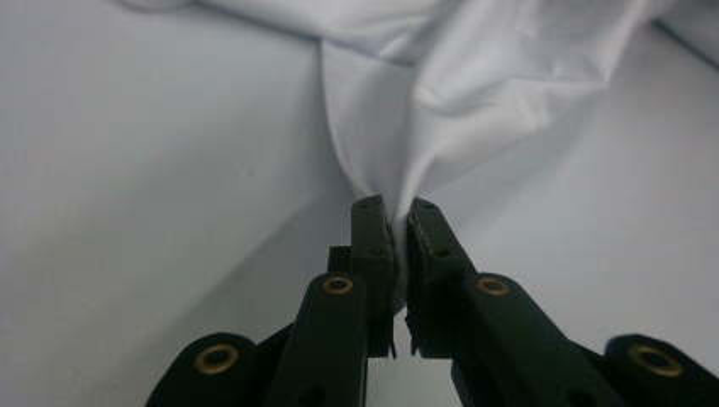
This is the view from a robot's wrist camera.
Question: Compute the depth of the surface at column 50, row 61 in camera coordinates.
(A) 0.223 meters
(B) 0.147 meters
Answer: B

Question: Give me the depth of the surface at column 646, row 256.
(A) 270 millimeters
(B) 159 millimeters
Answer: B

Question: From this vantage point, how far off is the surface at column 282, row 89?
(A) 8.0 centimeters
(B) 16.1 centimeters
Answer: B

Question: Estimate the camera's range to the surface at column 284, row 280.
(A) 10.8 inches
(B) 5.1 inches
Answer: B

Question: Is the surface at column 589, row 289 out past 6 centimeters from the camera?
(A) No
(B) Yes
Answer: B

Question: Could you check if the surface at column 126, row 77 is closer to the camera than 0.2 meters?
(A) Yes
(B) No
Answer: A

